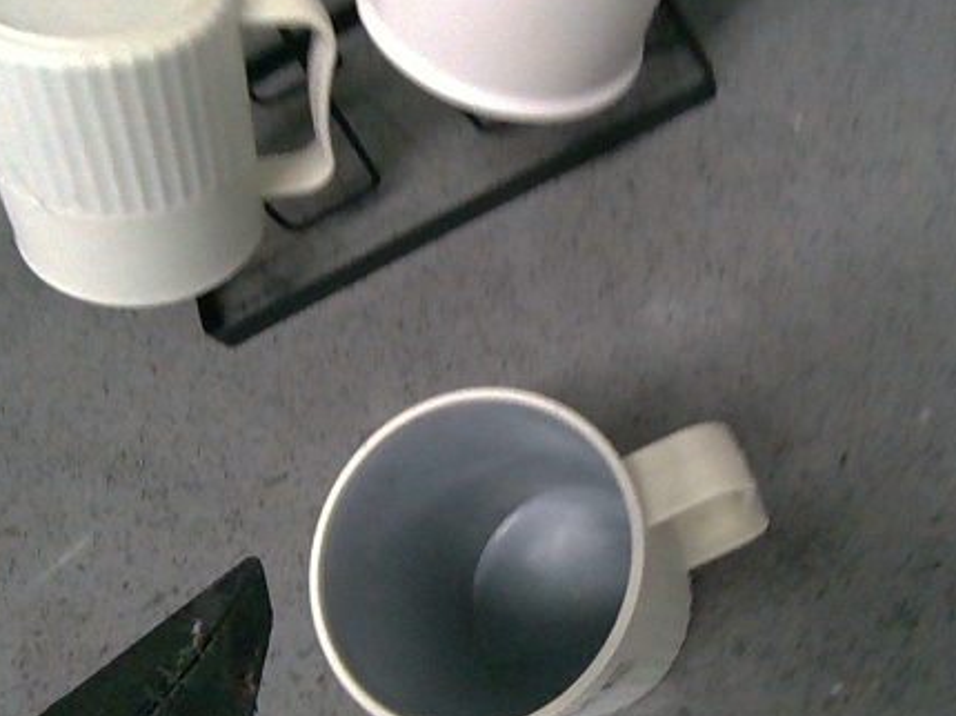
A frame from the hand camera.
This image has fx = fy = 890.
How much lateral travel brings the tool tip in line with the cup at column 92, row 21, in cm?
Looks like 12.8 centimeters left.
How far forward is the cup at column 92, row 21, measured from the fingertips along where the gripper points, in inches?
Roughly 6.7 inches.
